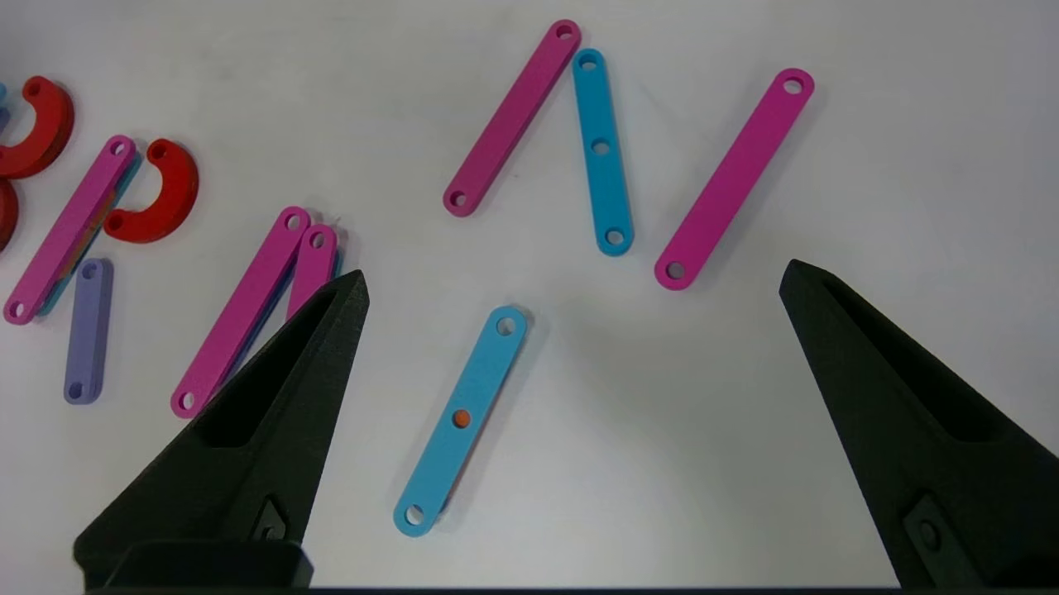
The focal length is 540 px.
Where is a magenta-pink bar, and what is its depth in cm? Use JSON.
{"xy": [262, 278], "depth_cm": 29.3}
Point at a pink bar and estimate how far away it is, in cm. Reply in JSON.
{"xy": [773, 116], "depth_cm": 26.4}
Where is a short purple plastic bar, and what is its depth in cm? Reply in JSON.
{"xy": [86, 356], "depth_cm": 30.7}
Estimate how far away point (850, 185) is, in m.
0.265
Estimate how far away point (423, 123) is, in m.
0.309
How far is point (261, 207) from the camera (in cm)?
31.6
